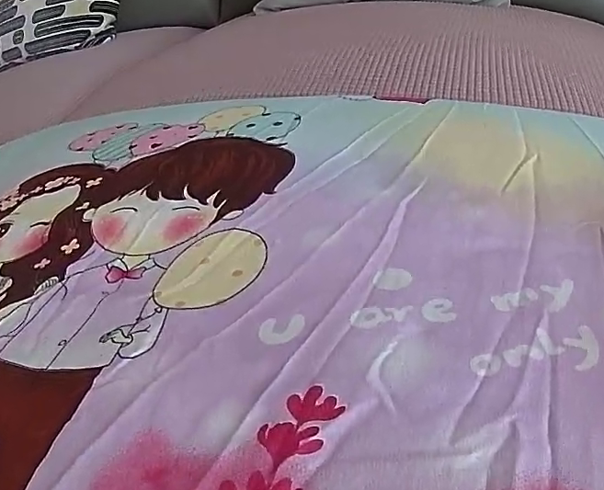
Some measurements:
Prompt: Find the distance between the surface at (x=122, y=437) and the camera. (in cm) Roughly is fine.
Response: 22 cm

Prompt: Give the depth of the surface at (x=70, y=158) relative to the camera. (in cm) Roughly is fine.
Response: 47 cm

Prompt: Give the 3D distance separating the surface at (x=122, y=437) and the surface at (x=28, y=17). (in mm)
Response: 1138 mm

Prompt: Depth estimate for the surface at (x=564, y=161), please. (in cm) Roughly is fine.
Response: 36 cm

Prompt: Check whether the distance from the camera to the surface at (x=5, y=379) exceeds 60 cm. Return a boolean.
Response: False

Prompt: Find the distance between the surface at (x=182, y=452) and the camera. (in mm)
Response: 207 mm

